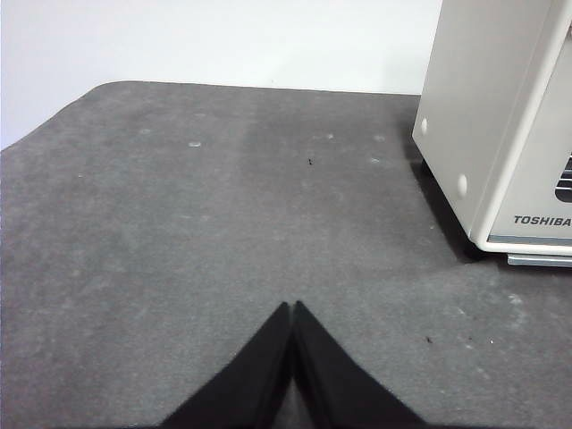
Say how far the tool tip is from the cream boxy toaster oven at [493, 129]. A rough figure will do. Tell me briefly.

The cream boxy toaster oven at [493, 129] is located 0.22 meters from the end effector's fingertips.

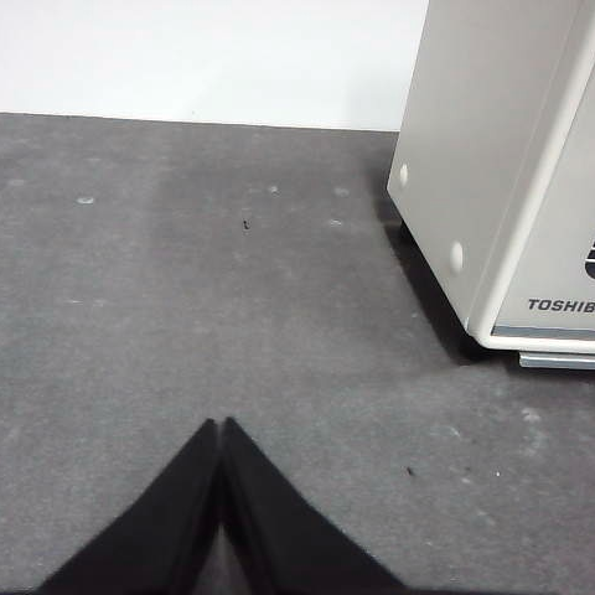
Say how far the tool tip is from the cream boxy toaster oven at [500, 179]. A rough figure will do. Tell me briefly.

The cream boxy toaster oven at [500, 179] is located 0.22 meters from the end effector's fingertips.

